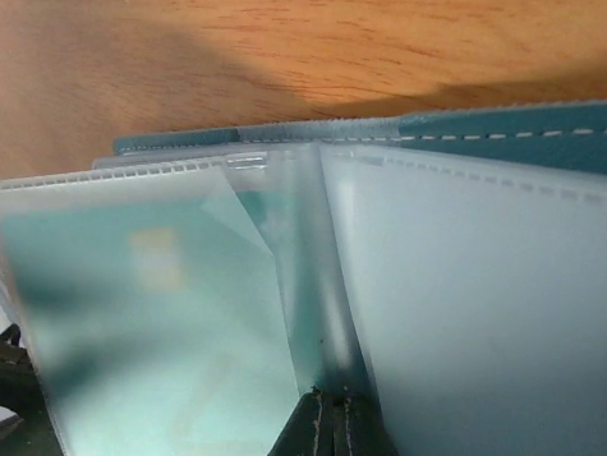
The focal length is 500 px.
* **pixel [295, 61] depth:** 8.5 cm
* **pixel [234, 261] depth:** 9.2 cm
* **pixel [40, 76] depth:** 20.2 cm
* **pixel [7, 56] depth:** 23.4 cm
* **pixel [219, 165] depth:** 8.6 cm
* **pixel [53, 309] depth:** 10.6 cm
